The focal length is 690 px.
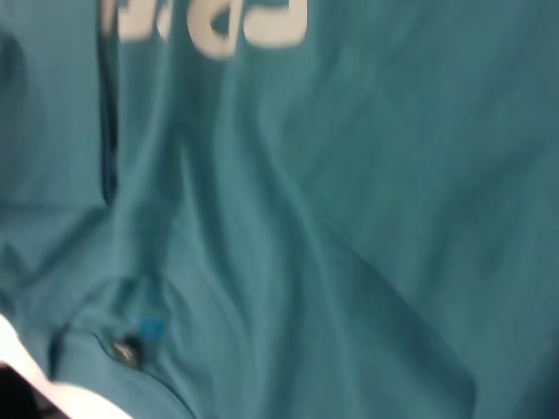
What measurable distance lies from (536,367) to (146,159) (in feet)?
0.634

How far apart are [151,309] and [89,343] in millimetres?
57

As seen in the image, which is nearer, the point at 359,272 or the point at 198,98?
the point at 359,272

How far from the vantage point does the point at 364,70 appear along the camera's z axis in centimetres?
24.4

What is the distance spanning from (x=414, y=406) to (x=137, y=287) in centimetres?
16.2

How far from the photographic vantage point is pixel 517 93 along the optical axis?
0.667ft

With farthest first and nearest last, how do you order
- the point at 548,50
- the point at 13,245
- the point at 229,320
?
1. the point at 13,245
2. the point at 229,320
3. the point at 548,50

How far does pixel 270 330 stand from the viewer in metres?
0.278

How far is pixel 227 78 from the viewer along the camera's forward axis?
298 mm

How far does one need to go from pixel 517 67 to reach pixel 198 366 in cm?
19.2

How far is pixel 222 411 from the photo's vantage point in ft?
0.997

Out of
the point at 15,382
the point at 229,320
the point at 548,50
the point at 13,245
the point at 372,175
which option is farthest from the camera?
the point at 15,382

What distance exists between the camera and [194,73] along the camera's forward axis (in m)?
0.309

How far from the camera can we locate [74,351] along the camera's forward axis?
0.387m

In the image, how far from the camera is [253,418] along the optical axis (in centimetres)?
28.3

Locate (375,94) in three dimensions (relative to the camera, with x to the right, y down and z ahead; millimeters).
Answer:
(33, -40, 241)

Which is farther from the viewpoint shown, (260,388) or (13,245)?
(13,245)

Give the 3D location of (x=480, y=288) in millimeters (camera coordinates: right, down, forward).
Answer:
(62, 24, 213)

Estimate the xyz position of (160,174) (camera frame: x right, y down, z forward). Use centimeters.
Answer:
(-5.4, -1.6, 32.0)

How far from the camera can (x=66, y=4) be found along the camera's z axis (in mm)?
369

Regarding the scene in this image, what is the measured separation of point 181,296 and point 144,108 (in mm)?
88

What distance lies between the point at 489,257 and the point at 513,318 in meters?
0.019

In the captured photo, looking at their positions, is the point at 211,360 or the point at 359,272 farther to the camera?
the point at 211,360
